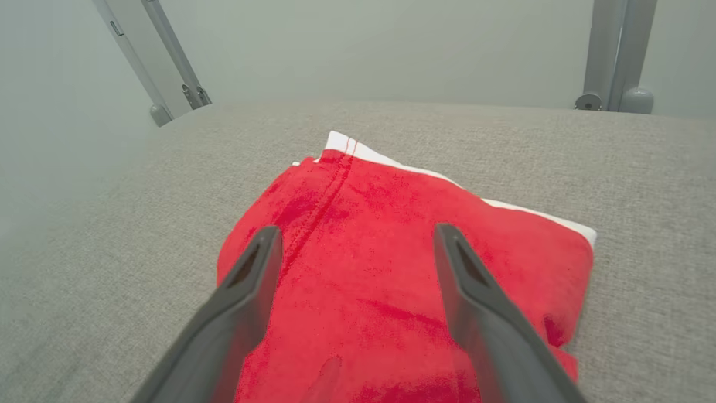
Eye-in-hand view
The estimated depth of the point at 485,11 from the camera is 55.7 cm.
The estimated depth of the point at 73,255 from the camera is 31.5 cm.
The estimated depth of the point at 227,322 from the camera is 7.5 cm.
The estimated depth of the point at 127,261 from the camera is 28.5 cm.
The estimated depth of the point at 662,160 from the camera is 23.5 cm.
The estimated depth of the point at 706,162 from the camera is 22.6 cm.
